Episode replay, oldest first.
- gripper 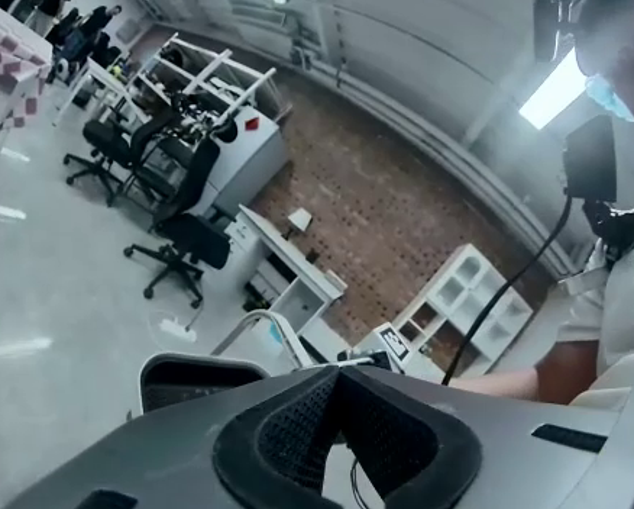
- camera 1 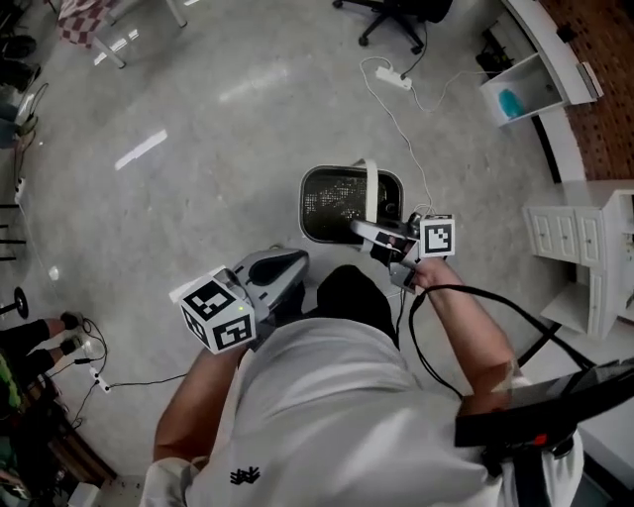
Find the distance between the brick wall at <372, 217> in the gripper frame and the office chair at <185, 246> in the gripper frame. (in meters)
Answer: 1.79
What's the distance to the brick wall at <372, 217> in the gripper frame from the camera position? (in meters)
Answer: 2.31
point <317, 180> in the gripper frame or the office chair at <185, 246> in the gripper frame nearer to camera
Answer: office chair at <185, 246> in the gripper frame
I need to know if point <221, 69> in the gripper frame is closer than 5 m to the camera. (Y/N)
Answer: Y
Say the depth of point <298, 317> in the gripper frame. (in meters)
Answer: 2.21
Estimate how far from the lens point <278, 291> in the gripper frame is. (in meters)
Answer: 2.33
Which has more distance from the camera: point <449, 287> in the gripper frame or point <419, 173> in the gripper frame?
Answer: point <419, 173> in the gripper frame
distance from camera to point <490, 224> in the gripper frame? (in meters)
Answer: 1.99
